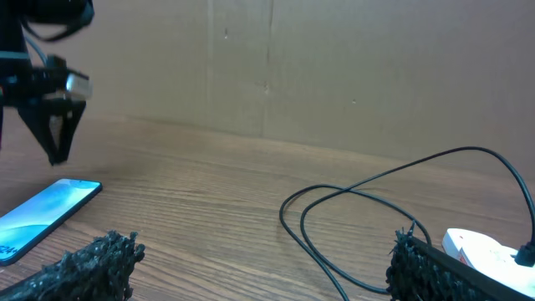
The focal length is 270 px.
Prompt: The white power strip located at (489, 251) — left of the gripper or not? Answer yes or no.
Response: No

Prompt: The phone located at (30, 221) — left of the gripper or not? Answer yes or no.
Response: Yes

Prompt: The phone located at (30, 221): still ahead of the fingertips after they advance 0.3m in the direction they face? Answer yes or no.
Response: No

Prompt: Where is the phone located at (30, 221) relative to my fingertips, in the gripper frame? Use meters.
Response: Left: 0.30m; down: 0.16m; forward: 0.20m

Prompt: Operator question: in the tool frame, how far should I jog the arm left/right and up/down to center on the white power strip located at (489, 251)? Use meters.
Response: Right: 0.23m; down: 0.14m

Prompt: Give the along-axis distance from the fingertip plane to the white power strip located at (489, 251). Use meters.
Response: 0.14m

